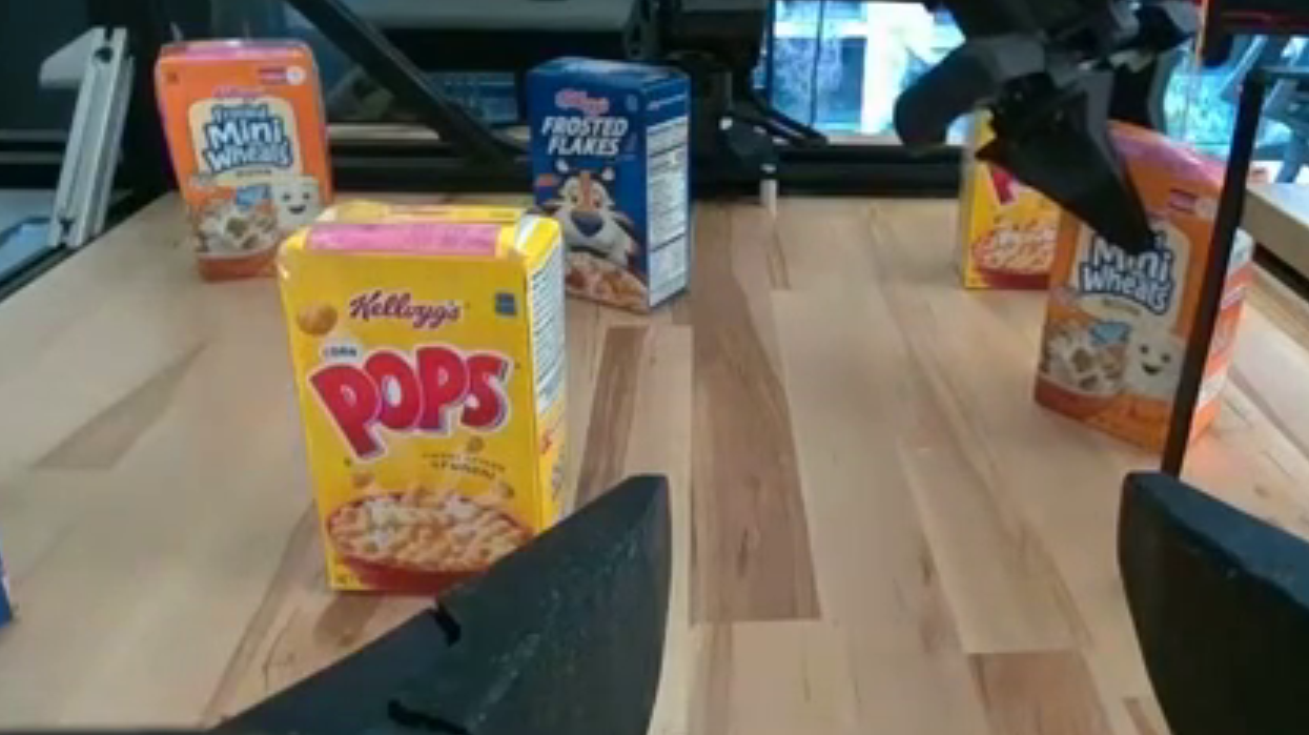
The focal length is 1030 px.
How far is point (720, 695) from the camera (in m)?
0.31
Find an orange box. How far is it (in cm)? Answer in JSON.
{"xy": [234, 86], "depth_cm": 53.2}
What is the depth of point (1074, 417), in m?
0.47
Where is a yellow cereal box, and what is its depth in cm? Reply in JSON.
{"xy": [424, 301], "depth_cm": 29.9}
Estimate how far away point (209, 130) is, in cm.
53.5
